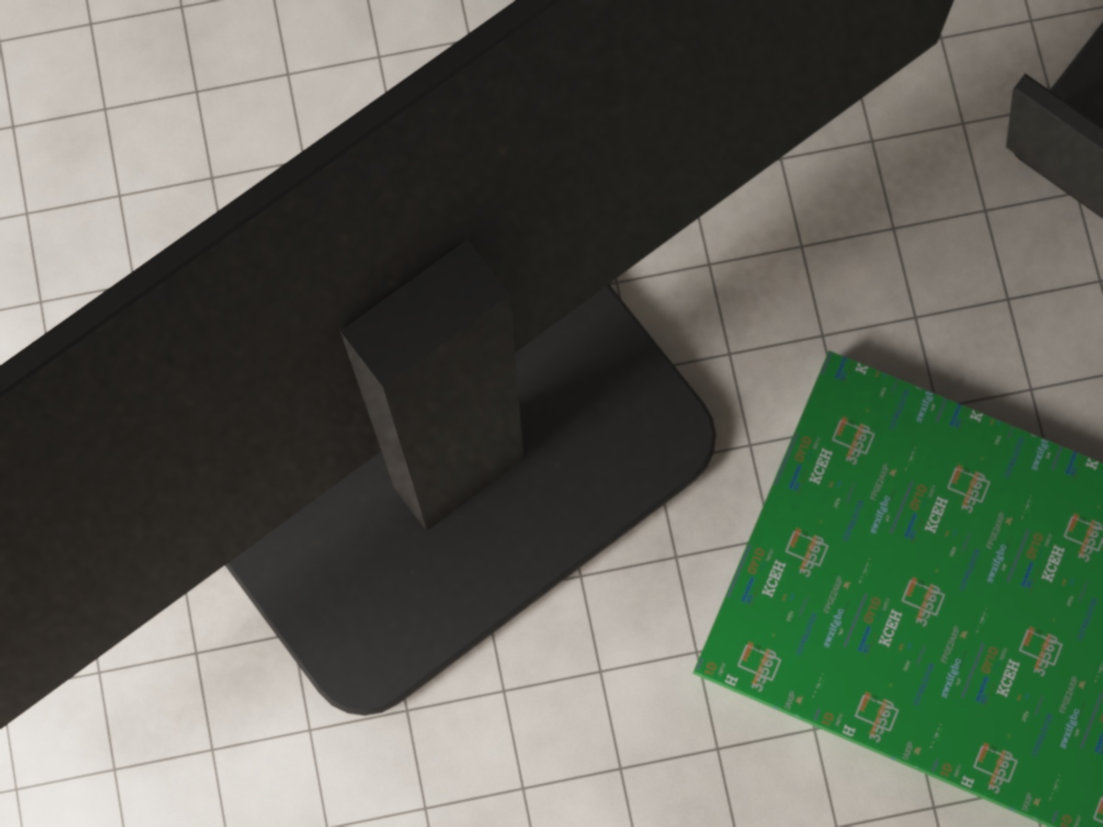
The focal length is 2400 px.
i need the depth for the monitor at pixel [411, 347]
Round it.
83 centimetres.
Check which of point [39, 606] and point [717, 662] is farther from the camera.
Point [717, 662].
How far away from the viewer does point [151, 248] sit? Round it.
113 centimetres.
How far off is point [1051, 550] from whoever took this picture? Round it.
108 centimetres.
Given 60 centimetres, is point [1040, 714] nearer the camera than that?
Nope.
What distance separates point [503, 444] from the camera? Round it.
104 centimetres.
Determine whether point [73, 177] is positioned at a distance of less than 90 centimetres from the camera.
Nope.
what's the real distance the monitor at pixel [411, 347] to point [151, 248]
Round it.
34 centimetres.
